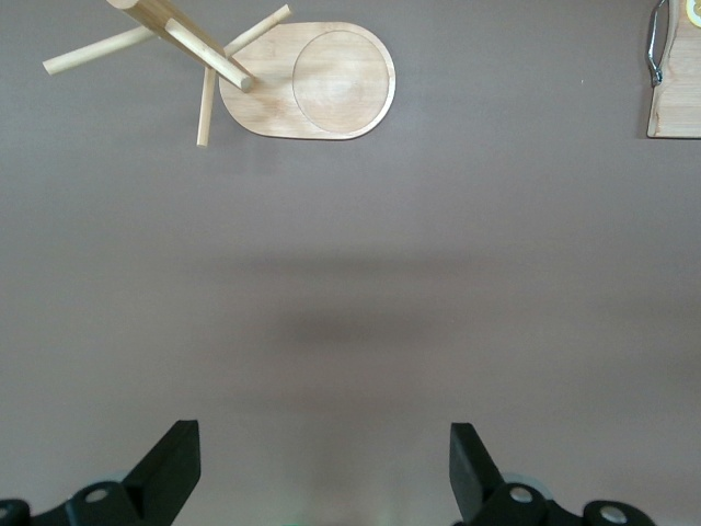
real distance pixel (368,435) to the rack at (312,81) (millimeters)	499
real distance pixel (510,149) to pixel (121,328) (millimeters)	584
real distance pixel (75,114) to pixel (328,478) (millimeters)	621
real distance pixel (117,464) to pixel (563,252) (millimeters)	732
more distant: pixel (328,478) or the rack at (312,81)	pixel (328,478)
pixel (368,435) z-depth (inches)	25
